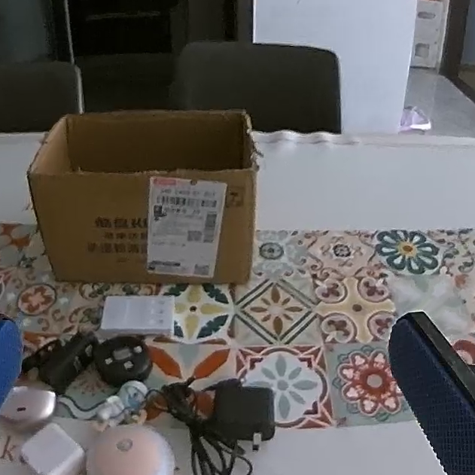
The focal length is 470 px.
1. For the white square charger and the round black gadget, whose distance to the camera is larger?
Looks like the round black gadget.
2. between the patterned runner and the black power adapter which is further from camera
The patterned runner, by depth.
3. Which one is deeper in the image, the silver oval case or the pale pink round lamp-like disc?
Probably the silver oval case.
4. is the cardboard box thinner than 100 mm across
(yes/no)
No.
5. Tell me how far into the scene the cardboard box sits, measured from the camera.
Maybe 464 mm.
